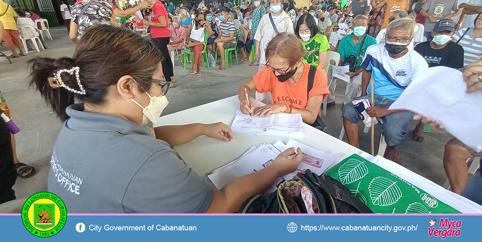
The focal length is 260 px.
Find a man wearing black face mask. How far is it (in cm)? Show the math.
Position in the image: (387, 84)
Opposite edges: (384, 155), (403, 17)
Size in the image = √((403 − 384)² + (155 − 17)²) = 139 px
Actual size ≈ 121.0 cm
Depth = focal length × actual size / size in the image = 260 × 121.0 / 139 = 226.3 cm
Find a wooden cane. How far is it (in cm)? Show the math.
Position in the image: (372, 119)
Opposite edges: (371, 78), (373, 154)
Size in the image = √((373 − 371)² + (154 − 78)²) = 76 px
Actual size ≈ 65.9 cm
Depth = focal length × actual size / size in the image = 260 × 65.9 / 76 = 225.4 cm
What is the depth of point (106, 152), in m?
1.00
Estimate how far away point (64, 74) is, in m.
1.12
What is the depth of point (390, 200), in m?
1.06
